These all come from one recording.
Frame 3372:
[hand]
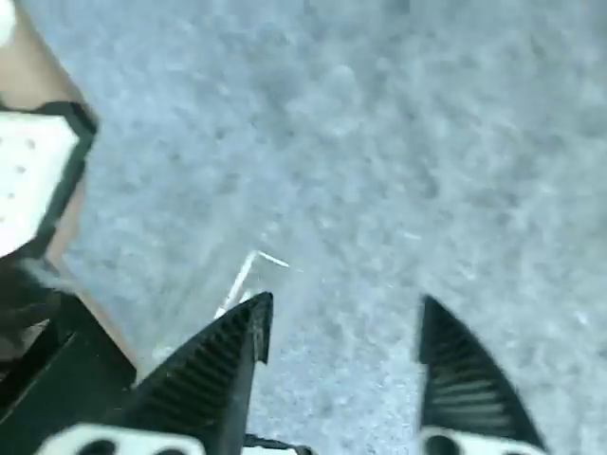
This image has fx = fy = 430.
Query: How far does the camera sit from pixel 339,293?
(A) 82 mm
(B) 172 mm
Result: (B) 172 mm
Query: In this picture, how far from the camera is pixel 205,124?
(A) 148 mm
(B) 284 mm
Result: (A) 148 mm
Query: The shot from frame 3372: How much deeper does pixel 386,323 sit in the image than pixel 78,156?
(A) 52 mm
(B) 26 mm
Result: (B) 26 mm
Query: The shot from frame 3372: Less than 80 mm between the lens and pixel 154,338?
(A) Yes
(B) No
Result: (B) No
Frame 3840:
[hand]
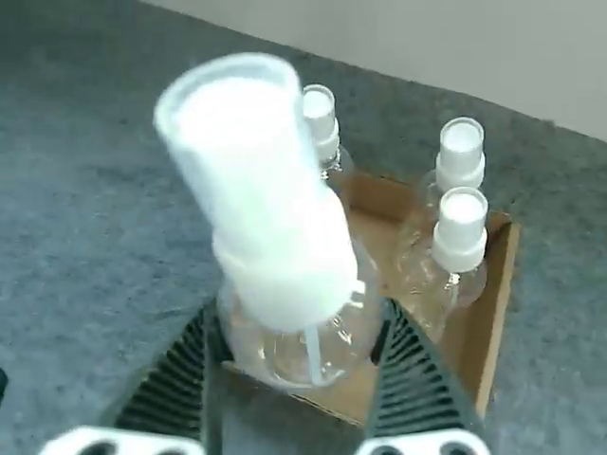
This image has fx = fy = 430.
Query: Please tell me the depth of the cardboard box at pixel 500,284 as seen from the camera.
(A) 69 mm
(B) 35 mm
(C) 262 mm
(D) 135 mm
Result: (C) 262 mm
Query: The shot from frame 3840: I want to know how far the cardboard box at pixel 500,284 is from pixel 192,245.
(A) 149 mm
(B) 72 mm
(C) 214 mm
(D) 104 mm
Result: (C) 214 mm
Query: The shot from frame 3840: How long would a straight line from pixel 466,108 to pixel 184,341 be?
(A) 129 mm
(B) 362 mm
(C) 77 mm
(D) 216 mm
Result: (B) 362 mm
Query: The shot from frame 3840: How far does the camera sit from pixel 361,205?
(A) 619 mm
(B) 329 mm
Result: (B) 329 mm
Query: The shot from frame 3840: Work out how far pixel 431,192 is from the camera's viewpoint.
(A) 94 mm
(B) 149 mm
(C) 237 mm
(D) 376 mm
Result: (C) 237 mm
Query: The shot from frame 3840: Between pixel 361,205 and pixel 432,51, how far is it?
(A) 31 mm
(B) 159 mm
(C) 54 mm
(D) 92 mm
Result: (B) 159 mm
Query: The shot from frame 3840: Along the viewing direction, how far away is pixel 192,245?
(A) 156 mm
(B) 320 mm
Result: (B) 320 mm
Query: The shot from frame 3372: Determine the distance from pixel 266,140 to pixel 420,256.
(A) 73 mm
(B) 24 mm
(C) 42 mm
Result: (A) 73 mm
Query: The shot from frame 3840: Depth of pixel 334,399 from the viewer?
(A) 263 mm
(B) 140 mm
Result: (A) 263 mm
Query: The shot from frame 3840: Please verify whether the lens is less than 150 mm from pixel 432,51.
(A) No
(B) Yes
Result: (A) No
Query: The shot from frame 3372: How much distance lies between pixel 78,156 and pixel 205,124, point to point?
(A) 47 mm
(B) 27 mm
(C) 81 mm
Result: (A) 47 mm
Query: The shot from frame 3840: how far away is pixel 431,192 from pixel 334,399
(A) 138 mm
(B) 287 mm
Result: (A) 138 mm
